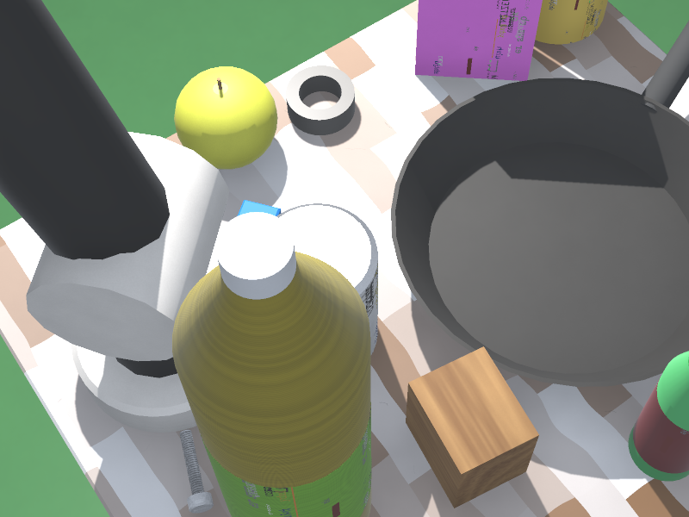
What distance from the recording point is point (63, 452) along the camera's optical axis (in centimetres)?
163.4

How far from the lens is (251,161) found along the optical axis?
79.7 centimetres

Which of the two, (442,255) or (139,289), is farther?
(442,255)

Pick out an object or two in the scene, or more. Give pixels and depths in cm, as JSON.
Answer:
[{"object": "pan", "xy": [555, 226], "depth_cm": 78.5}, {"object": "bottle", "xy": [278, 376], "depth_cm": 45.7}]

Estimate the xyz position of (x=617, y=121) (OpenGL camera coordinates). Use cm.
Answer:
(19.7, 9.9, -80.2)

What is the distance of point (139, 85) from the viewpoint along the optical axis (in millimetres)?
1972

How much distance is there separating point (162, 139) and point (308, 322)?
0.670ft

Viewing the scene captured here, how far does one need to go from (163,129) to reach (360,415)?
1.468 m

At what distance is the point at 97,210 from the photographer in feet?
1.794

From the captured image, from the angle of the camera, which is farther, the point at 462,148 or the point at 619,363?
the point at 462,148

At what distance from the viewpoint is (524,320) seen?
749 mm

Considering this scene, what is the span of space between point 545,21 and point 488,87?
2.57 inches

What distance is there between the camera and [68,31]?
2.039 metres

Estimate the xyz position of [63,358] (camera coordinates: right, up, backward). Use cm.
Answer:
(-18.8, -6.7, -74.7)

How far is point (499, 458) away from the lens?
0.646m

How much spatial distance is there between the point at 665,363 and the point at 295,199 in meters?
0.282

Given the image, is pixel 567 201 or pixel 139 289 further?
pixel 567 201

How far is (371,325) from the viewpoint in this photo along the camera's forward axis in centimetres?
70.1
